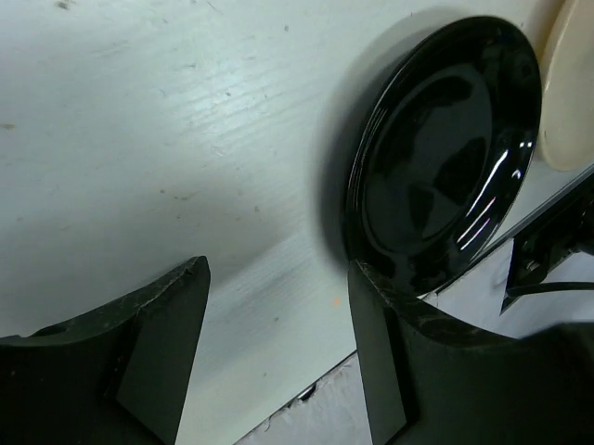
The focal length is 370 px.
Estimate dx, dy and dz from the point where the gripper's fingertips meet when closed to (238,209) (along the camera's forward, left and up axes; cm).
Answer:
(0.4, 1.6, 2.3)

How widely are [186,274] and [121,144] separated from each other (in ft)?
0.159

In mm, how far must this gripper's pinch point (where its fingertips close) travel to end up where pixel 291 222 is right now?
30

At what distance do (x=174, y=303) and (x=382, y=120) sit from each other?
0.374ft

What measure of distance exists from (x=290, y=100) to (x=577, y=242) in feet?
1.120

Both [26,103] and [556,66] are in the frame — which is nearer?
[26,103]

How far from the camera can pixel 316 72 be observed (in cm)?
14.8

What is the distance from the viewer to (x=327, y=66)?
0.149 meters

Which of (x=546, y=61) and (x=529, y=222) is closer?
(x=546, y=61)

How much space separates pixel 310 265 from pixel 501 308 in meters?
0.265

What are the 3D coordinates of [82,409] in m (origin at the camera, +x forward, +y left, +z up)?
(0.065, 0.038, -0.033)

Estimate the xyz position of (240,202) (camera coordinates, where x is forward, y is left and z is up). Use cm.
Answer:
(15.3, 2.1, 1.0)

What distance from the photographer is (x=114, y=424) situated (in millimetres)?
76

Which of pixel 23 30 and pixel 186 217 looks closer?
pixel 23 30

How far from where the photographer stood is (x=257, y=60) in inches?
5.24

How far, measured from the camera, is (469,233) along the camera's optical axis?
0.234 meters

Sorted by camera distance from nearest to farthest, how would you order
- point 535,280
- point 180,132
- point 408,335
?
1. point 408,335
2. point 180,132
3. point 535,280

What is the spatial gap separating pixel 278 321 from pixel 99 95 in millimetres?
133

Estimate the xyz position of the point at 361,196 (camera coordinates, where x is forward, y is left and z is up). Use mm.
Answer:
(173, -34, 14)

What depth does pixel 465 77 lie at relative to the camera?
183mm

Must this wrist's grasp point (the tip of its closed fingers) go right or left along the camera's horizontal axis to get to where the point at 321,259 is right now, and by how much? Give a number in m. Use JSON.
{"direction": "right", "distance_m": 0.022}

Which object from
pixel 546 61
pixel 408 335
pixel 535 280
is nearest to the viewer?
pixel 408 335

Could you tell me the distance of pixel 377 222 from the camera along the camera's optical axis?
191mm

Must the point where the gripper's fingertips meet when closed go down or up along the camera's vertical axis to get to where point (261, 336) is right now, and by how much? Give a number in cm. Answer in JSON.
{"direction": "down", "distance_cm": 4.1}

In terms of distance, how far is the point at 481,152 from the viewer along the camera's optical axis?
0.714ft

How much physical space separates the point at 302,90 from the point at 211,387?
15.0 cm

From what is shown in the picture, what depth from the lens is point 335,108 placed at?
0.523 ft
